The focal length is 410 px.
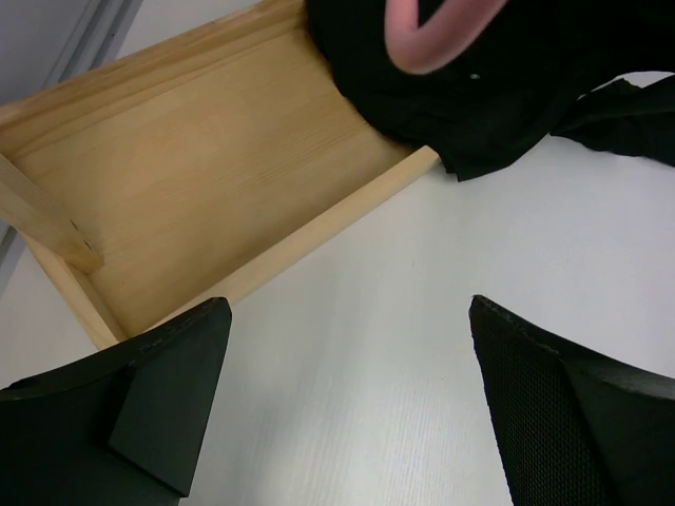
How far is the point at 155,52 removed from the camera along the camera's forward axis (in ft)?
1.243

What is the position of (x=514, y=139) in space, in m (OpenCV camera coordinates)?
(0.196, -0.130, 0.468)

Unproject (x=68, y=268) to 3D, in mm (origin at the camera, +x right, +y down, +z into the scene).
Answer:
(-209, 11, 311)

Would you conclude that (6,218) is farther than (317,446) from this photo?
No

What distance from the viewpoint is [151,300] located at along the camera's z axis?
0.360 metres

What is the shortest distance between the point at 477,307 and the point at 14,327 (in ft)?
1.228

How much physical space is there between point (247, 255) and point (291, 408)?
0.475 ft

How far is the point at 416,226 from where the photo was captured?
445 mm

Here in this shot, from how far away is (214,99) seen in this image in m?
0.427

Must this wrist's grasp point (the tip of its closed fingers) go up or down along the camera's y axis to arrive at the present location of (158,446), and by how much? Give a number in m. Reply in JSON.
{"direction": "down", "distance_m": 0.026}

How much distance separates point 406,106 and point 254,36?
0.179 metres

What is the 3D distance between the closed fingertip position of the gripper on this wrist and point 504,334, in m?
0.056

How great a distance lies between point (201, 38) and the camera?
396mm

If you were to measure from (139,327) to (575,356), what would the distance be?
0.349 m

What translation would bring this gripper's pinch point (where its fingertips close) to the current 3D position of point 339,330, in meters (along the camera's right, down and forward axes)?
(-0.005, 0.054, 0.245)

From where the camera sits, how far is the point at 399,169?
39.9cm

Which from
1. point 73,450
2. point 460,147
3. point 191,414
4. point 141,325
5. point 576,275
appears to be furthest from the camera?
point 576,275

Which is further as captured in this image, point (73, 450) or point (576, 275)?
point (576, 275)

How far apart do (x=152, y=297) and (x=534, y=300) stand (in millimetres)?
389

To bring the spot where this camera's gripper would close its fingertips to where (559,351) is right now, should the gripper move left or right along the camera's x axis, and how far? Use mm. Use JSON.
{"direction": "right", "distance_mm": 48}

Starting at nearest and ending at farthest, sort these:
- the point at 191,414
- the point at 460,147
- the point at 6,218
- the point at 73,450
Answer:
1. the point at 73,450
2. the point at 191,414
3. the point at 6,218
4. the point at 460,147

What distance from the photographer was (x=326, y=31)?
0.444 meters

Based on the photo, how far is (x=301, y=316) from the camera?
1.281ft

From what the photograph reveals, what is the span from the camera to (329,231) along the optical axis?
0.383 metres

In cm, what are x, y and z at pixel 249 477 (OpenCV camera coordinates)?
(-7.8, 18.7, 34.3)

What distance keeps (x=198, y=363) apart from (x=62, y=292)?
0.817 feet
